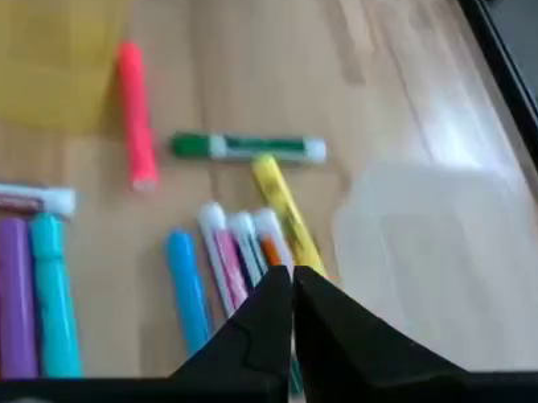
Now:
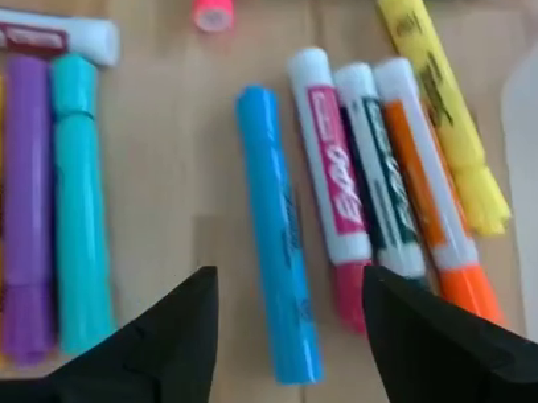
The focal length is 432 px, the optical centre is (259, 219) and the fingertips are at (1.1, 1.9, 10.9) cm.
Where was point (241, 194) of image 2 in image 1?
[171, 306]
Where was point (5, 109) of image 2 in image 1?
out of view
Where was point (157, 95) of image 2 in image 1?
[105, 239]
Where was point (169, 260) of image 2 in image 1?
[124, 361]
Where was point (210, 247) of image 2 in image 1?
[153, 346]
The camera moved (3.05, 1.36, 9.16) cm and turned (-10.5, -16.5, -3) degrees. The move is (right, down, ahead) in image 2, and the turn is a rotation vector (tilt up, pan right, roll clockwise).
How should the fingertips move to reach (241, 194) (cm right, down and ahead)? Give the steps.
In image 1: (171, 306)
Lens distortion: small
Corrected for the turn = (171, 306) rotated by (10.5, 16.5, 3) degrees = (295, 223)
Parallax in x = 295 - 241 = 54 px
Pixels from centre = 295 - 259 = 36 px
Depth = (focal length * move right - pixels from centre * move ahead) / parallax = (432 * 3.05 - 36 * 9.16) / 54 = (1317.6 - 329.76) / 54 = 987.84 / 54 = 18.3 cm
Right of the camera = (x - centre x) * depth / focal length = (241 - 259) * 18.3 / 432 = -0.8 cm
Down from the camera = (y - centre y) * depth / focal length = (194 - 219) * 18.3 / 432 = -1.1 cm
From the fingertips = (right, down, depth) - fingertips = (-0.8, -1.1, 18.3) - (1.1, 1.9, 10.9) = (-1.9, -3.0, 7.4) cm
Between the fingers? no
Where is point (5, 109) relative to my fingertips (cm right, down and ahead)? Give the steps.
In image 1: out of view, so can't triangulate
Depth by eye ~ 17.1 cm
Right of the camera ~ -10.2 cm
Down from the camera ~ -4.4 cm
From the fingertips = (right, down, depth) - fingertips = (-10.2, -4.4, 17.1) - (1.1, 1.9, 10.9) = (-11.3, -6.3, 6.2) cm
Between the fingers? no
